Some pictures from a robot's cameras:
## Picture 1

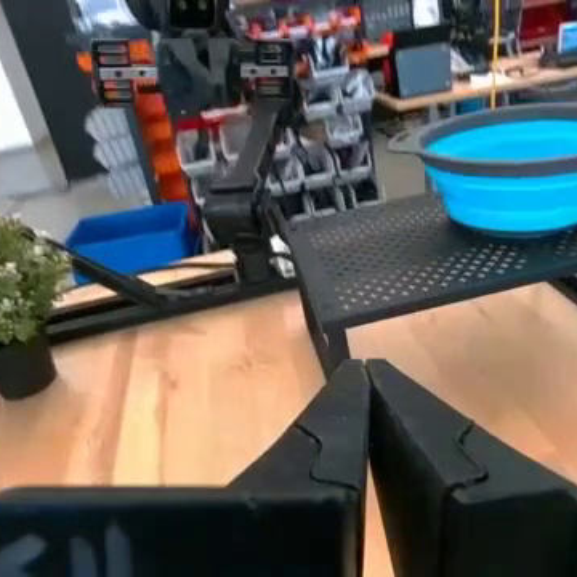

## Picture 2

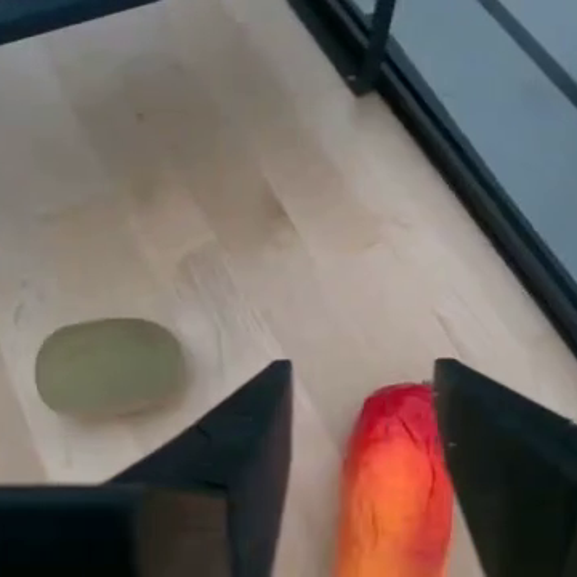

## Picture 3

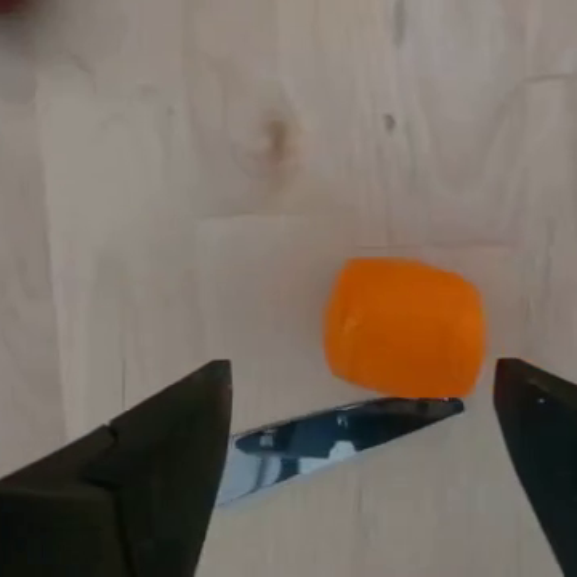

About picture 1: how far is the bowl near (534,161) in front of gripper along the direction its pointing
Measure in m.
0.304
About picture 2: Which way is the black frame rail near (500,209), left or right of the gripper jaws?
right
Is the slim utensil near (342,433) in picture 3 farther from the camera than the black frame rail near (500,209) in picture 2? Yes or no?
no
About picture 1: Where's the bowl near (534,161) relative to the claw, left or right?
right
